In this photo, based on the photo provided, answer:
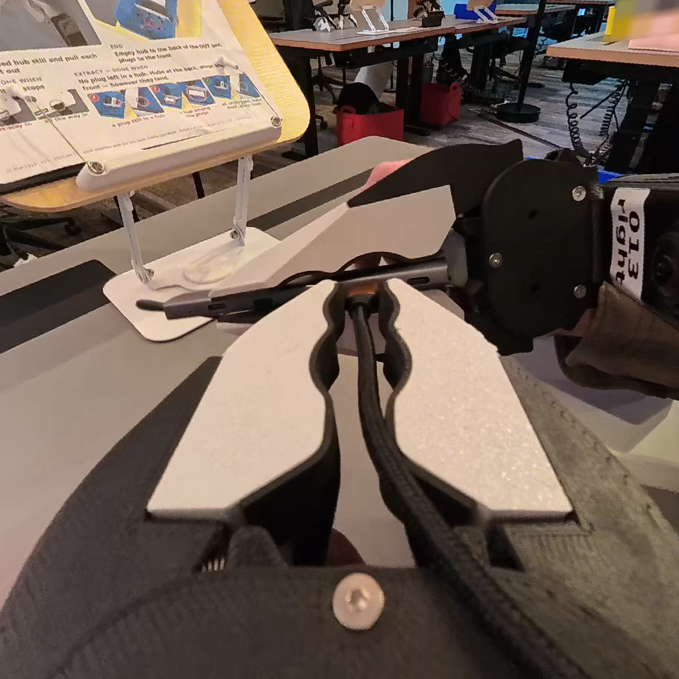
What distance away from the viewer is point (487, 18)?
10.146 feet

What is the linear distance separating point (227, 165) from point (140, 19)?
2654mm

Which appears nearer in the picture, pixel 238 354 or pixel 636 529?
pixel 636 529

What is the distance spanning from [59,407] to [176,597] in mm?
413

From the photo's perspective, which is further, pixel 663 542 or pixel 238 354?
pixel 238 354

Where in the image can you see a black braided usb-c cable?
(393, 453)

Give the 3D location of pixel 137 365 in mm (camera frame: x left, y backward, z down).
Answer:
(203, -426, 22)

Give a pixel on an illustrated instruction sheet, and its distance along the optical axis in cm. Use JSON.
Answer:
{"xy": [59, 6], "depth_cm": 36.7}

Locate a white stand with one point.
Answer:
[170, 285]

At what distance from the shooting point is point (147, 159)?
36.4 cm

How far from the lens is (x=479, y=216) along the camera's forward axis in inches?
6.22

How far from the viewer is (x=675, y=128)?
7.237ft

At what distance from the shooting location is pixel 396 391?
0.086 m

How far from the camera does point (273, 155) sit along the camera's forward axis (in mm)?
2957

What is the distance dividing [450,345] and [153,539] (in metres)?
0.069

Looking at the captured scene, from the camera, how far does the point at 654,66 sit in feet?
4.352

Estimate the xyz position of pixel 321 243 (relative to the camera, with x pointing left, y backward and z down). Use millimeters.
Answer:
(7, -152, -38)

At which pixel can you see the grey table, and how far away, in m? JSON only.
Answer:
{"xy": [7, 437], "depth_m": 0.369}

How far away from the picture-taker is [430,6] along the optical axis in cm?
321.8

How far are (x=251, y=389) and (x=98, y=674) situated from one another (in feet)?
0.156

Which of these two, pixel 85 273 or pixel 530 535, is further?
pixel 85 273
